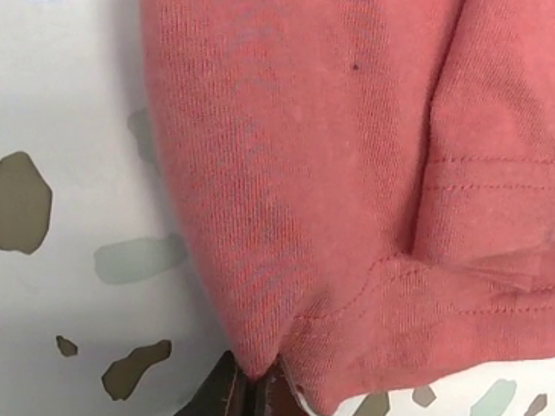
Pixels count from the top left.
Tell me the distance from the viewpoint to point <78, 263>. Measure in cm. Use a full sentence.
Point <78, 263> lies at roughly 12.3 cm from the camera.

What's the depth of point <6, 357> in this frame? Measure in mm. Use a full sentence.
The depth of point <6, 357> is 124 mm.

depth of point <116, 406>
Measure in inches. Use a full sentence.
From where the picture was taken, point <116, 406> is about 5.4 in away.

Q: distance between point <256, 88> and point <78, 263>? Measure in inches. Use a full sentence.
A straight line from point <256, 88> to point <78, 263> would be 2.0 in long.

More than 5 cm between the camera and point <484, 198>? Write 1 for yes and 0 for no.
1

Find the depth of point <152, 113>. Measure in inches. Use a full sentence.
The camera sees point <152, 113> at a depth of 4.3 in.

